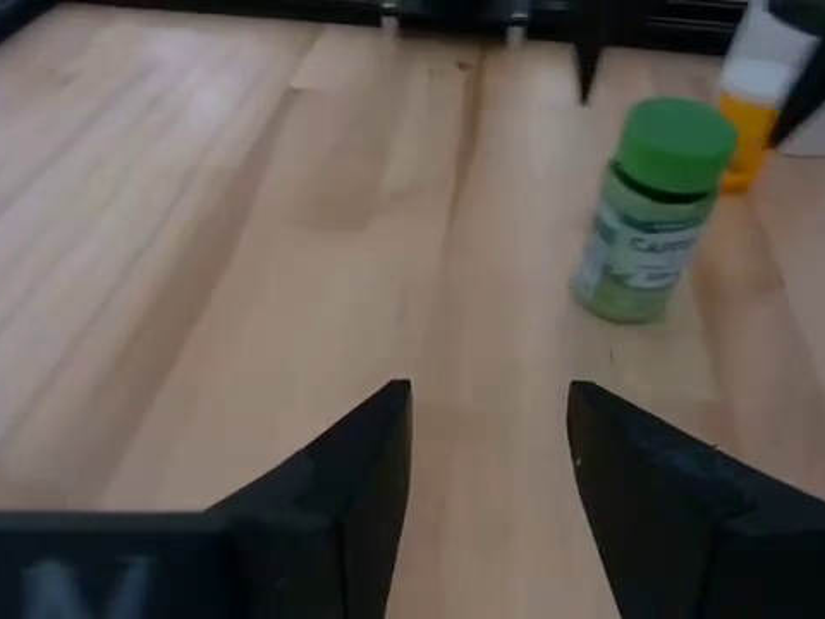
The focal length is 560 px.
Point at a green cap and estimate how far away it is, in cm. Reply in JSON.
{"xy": [676, 148], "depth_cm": 21.0}
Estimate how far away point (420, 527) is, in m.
0.211
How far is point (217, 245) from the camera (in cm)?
30.5
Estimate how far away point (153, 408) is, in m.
0.238
